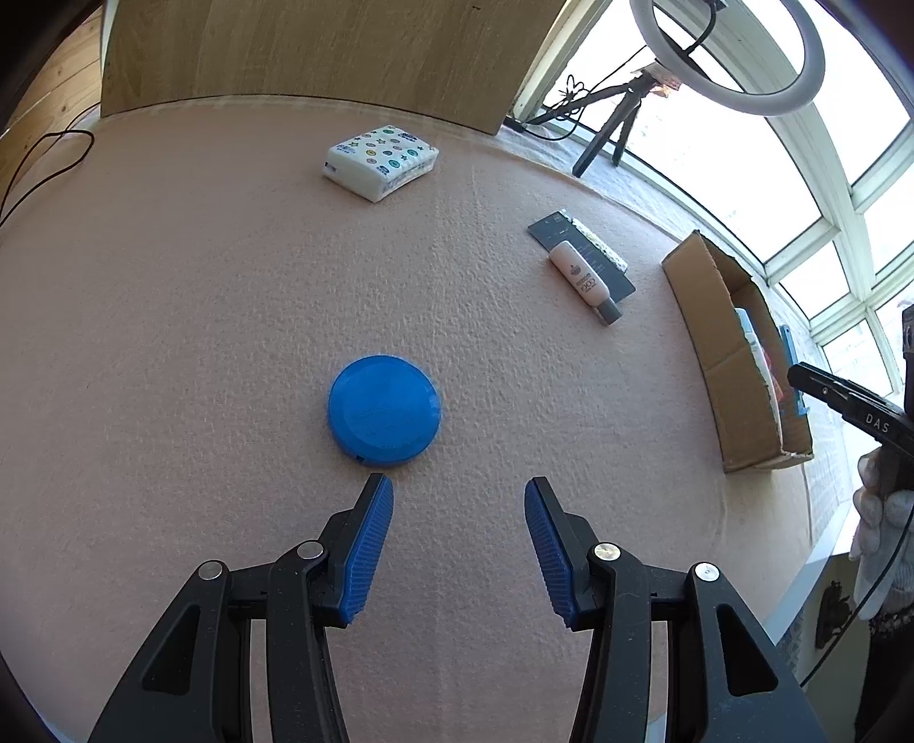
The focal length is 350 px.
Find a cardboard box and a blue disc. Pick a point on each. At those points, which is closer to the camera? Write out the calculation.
Cardboard box: at (709, 282), depth ≈ 27.8 cm
Blue disc: at (382, 406), depth ≈ 14.8 cm
Compare the depths: 14.8 < 27.8
Answer: blue disc
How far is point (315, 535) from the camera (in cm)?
12.7
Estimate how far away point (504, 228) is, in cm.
25.3
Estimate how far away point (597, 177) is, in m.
0.401
